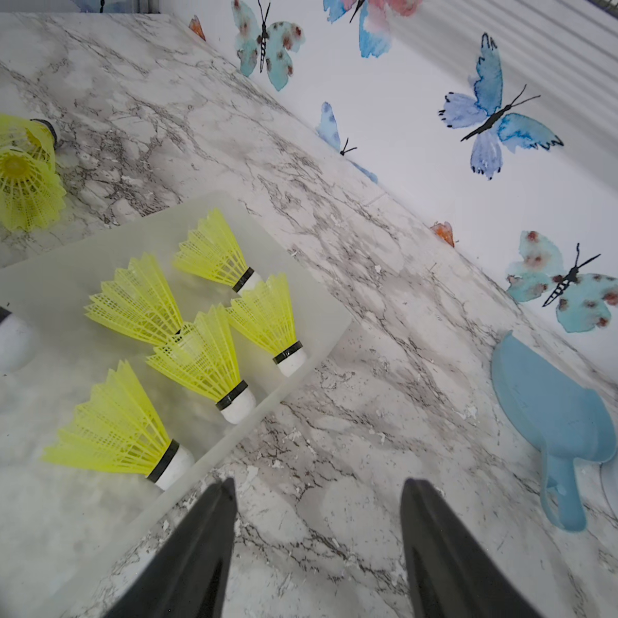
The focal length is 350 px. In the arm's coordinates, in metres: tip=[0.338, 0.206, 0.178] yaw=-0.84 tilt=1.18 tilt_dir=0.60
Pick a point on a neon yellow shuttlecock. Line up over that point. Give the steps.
Neon yellow shuttlecock: at (199, 361)
Spot straight below the gripper: (226, 566)
Gap right in the image ≈ -0.042 m
Gap up in the image ≈ 0.100 m
Image right, in the arm's axes = (cos(yaw), sin(yaw)) = (cos(-0.84), sin(-0.84)) = (0.667, -0.745)
Image up, in the arm's axes = (-sin(yaw), cos(yaw)) = (0.745, 0.667)
Move = gap right × image right + gap up × image up = -0.042 × (0.667, -0.745) + 0.100 × (0.745, 0.667) = (0.046, 0.098) m
Target = tip + move = (0.338, 0.206) + (0.046, 0.098) = (0.384, 0.304) m
Distance to move = √(0.046² + 0.098²) = 0.108 m
Lined up to begin with (within 0.02 m)? 0.108 ≥ 0.02, so no
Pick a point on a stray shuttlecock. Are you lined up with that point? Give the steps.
Stray shuttlecock: at (260, 314)
Spot straight below the gripper: (226, 566)
Gap right in the image ≈ -0.005 m (measured parallel to the ground, though from here the point appears right of the landing spot)
Gap up in the image ≈ 0.146 m
Image right, in the arm's axes = (cos(yaw), sin(yaw)) = (cos(-0.84), sin(-0.84)) = (0.667, -0.745)
Image up, in the arm's axes = (-sin(yaw), cos(yaw)) = (0.745, 0.667)
Move = gap right × image right + gap up × image up = -0.005 × (0.667, -0.745) + 0.146 × (0.745, 0.667) = (0.105, 0.101) m
Target = tip + move = (0.338, 0.206) + (0.105, 0.101) = (0.443, 0.307) m
Distance to move = √(0.105² + 0.101²) = 0.146 m
Lined up (within 0.02 m)? 0.146 ≥ 0.02, so no
